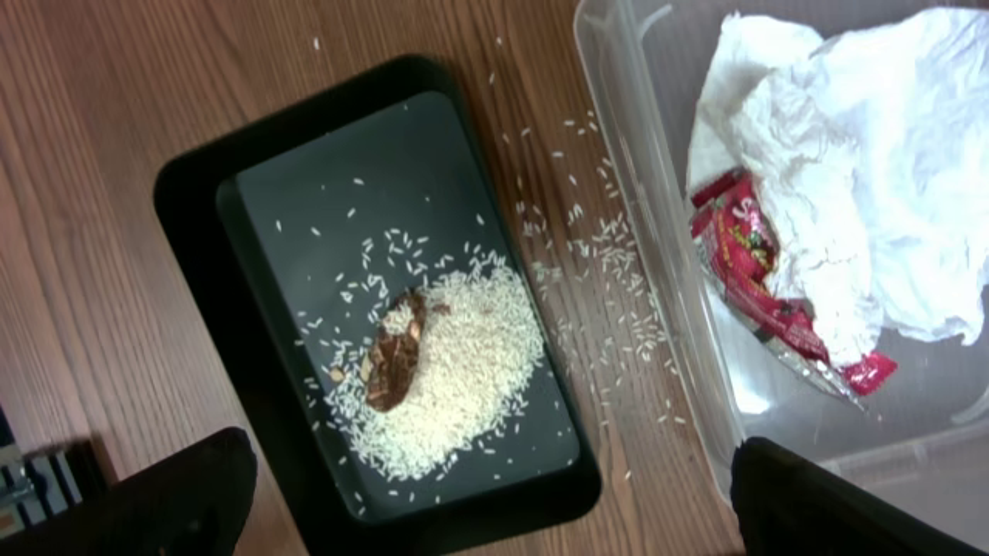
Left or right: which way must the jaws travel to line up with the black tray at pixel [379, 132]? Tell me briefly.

I'd say left.

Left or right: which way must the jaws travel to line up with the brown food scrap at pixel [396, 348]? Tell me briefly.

I'd say left.

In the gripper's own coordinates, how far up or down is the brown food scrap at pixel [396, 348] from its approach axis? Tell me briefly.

Move the gripper 3.7 inches down.

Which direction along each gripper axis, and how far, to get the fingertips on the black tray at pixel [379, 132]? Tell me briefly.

It's 2.7 inches left, 0.8 inches up and 9.2 inches forward.

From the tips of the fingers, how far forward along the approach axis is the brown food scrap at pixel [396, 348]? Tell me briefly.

The brown food scrap at pixel [396, 348]: 7.0 inches.

